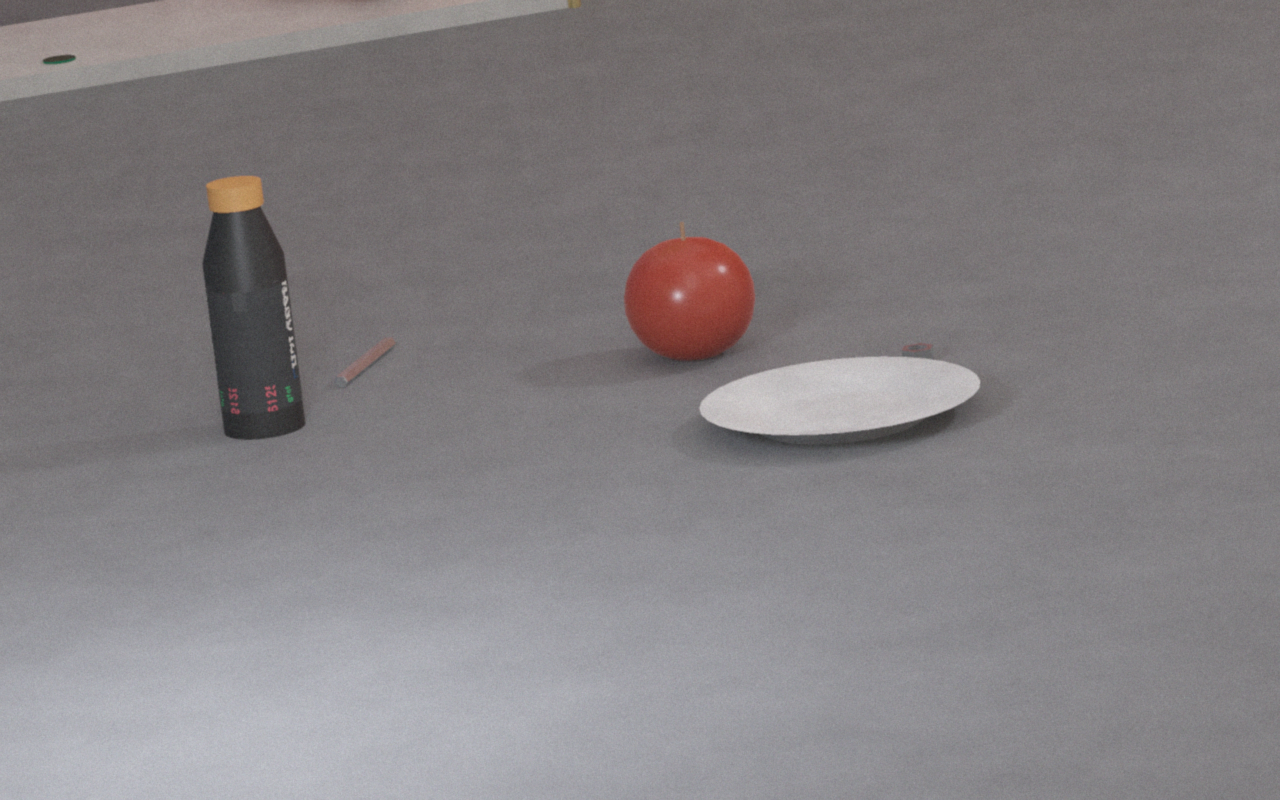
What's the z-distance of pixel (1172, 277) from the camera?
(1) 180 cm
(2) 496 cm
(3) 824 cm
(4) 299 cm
(4)
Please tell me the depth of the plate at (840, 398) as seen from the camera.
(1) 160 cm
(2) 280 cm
(2)
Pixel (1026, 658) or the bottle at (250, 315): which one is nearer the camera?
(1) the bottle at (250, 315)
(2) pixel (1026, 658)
(2)
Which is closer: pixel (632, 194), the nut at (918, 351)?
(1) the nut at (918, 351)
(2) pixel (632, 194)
(1)
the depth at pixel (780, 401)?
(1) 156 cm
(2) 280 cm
(2)
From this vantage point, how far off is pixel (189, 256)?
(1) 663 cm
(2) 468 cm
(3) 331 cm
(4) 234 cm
(3)
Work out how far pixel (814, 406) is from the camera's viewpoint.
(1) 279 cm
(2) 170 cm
(1)
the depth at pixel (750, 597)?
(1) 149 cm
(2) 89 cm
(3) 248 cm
(3)
